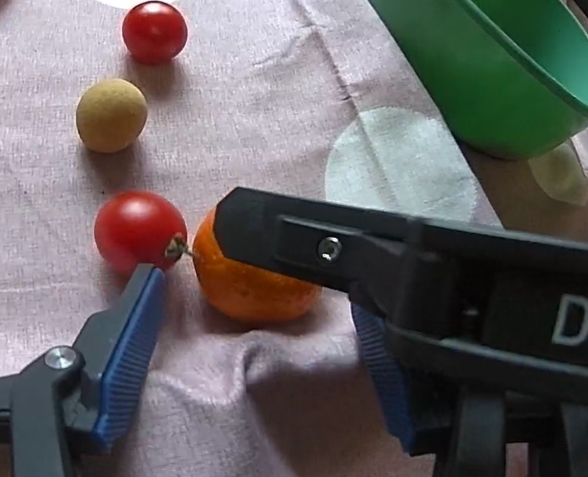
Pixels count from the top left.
the spot at (331,226) distance to camera ... 8.8 centimeters.
camera range gap the spot at (274,147) over the spot at (343,209) ... 9.0 centimeters.
farther from lens, the spot at (27,349) or the spot at (476,3) ... The spot at (476,3).
